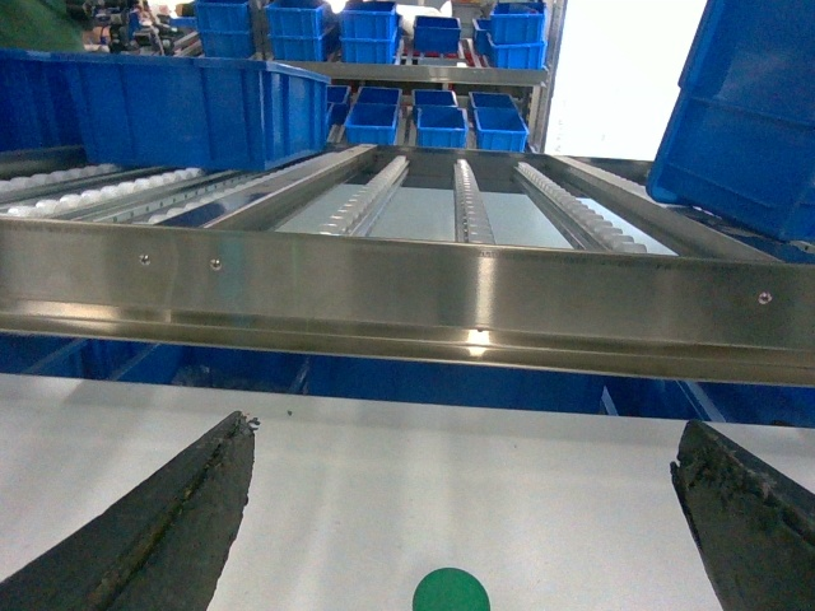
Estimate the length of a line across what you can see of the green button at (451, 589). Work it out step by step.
Physical span ≈ 3.3 cm
Opposite edges: (417, 589), (484, 589)
Span in the image = 484 - 417 = 67 px
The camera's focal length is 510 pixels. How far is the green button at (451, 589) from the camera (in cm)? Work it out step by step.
Distance from the camera = focal length · physical span / span in the image = 510 · 3.3 / 67 = 25.1 cm
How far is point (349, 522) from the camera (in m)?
0.36
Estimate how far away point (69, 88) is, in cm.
90.0
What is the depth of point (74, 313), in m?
0.41
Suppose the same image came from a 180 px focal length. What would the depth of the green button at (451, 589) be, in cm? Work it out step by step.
Distance from the camera = focal length · physical span / span in the image = 180 · 3.3 / 67 = 8.9 cm
